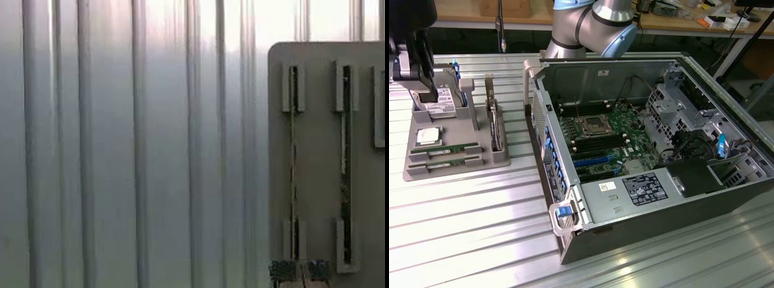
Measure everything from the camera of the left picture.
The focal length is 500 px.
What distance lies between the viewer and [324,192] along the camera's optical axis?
349mm

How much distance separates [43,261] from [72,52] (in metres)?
0.155

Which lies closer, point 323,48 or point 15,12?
point 323,48

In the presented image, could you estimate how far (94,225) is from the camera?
0.383 meters

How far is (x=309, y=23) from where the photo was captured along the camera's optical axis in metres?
0.353

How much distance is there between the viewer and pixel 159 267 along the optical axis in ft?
1.239

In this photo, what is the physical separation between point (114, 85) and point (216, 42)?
0.080 m

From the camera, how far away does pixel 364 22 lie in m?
0.346

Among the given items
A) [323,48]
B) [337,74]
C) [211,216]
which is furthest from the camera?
[211,216]

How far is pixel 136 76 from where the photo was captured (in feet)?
1.229

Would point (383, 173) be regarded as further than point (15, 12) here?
No

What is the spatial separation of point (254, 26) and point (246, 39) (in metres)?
0.012

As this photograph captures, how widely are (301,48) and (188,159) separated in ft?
0.375

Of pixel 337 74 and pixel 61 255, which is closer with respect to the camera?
pixel 337 74

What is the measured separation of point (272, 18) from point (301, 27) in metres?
0.022

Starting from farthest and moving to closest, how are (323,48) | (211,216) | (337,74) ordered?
1. (211,216)
2. (323,48)
3. (337,74)

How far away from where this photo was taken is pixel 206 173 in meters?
0.369

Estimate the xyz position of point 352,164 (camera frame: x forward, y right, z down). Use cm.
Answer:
(34.4, 11.3, 1.5)

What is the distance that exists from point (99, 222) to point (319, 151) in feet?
0.552

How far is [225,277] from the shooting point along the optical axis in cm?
37.1

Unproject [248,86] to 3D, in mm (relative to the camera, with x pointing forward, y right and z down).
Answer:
(362, 41, -42)

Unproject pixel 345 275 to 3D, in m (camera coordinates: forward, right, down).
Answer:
(0.350, 0.109, 0.094)

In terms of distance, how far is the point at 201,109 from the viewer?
0.366 m
